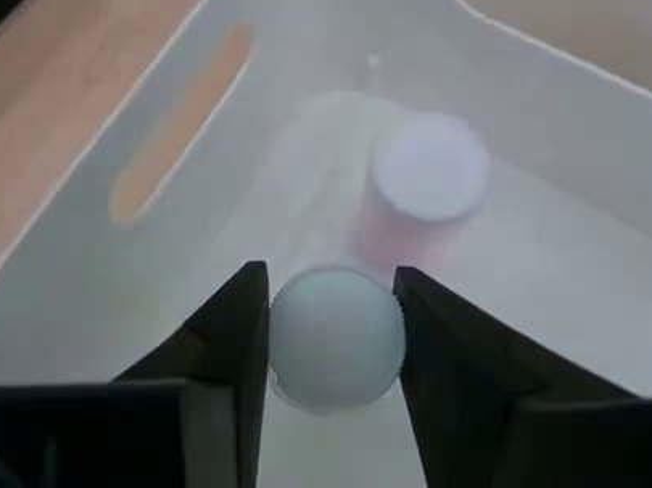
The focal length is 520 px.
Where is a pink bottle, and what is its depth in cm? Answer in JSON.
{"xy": [424, 186], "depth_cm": 11.2}
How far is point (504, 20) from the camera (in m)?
0.186
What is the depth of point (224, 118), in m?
0.139
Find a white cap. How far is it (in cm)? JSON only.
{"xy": [334, 342], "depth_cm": 9.3}
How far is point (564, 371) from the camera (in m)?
0.064
